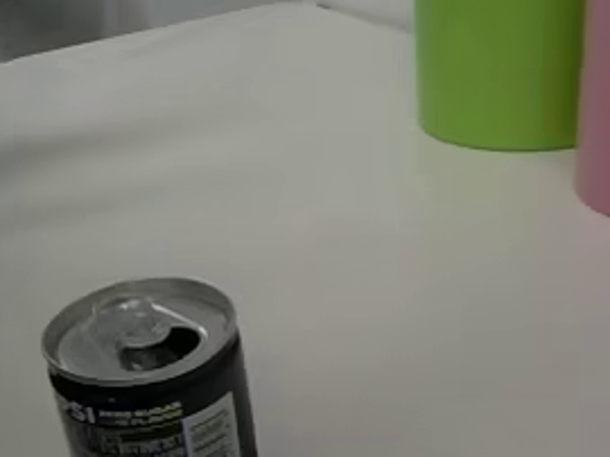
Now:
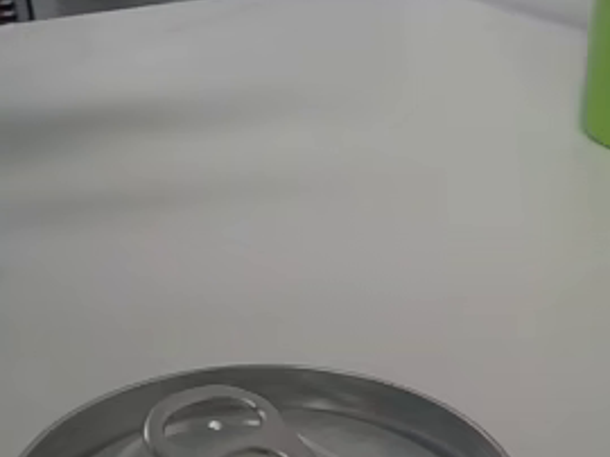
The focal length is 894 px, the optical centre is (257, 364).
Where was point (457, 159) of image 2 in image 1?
[321, 152]
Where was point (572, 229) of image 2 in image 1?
[395, 195]
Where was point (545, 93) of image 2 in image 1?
[395, 96]
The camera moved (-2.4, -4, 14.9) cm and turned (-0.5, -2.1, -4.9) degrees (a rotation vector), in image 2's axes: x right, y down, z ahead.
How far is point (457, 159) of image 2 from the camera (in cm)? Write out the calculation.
Same point in image 1: (321, 152)
Lens distortion: small
Corrected for the turn = (321, 152) rotated by (0.5, 2.1, 4.9) degrees = (373, 151)
Parallax in x = 373 - 457 = -84 px
Pixels from centre = 373 - 257 = 116 px
Depth = (focal length * move right - pixels from centre * move ahead) / parallax = (894 * (-2.4) - 116 * 14.9) / (-84) = (-2145.6 - 1728.4) / (-84) = -3874 / (-84) = 46.1 cm
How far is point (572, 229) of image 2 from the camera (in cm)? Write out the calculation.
Same point in image 1: (395, 195)
Lens distortion: small
Corrected for the turn = (395, 195) rotated by (0.5, 2.1, 4.9) degrees = (443, 200)
Parallax in x = 443 - 572 = -129 px
Pixels from centre = 443 - 257 = 186 px
Depth = (focal length * move right - pixels from centre * move ahead) / parallax = (894 * (-2.4) - 186 * 14.9) / (-129) = (-2145.6 - 2771.4) / (-129) = -4917 / (-129) = 38.1 cm
